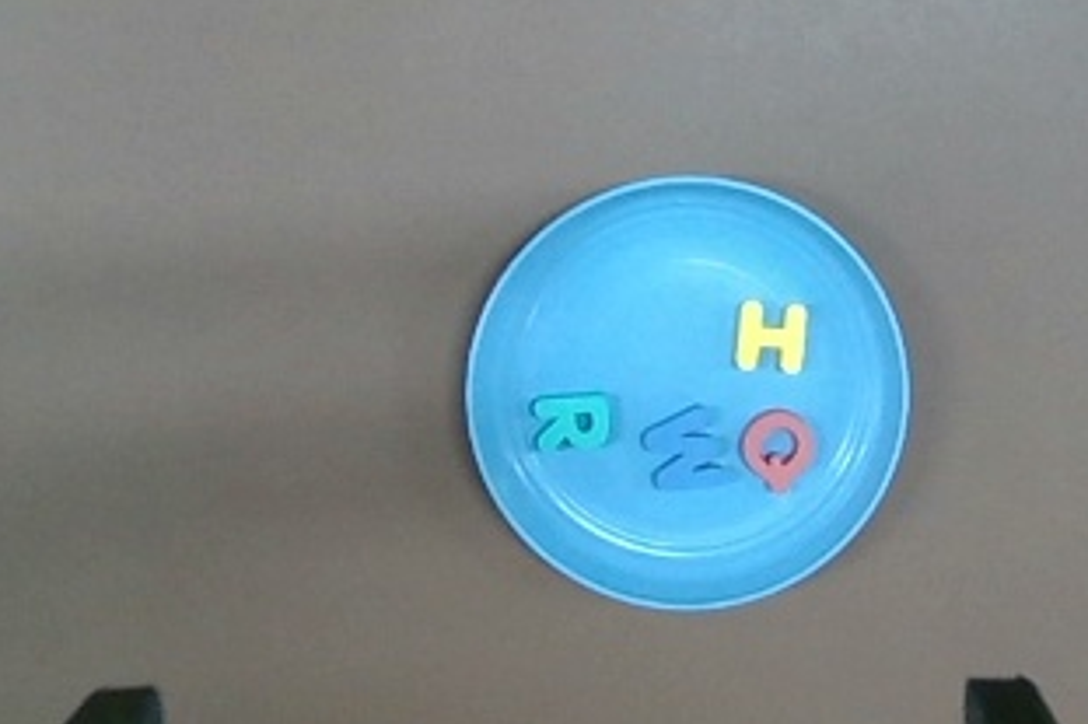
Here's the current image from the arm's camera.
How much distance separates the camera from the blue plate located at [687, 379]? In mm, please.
623 millimetres, roughly.
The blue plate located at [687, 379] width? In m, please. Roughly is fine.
0.20 metres, roughly.
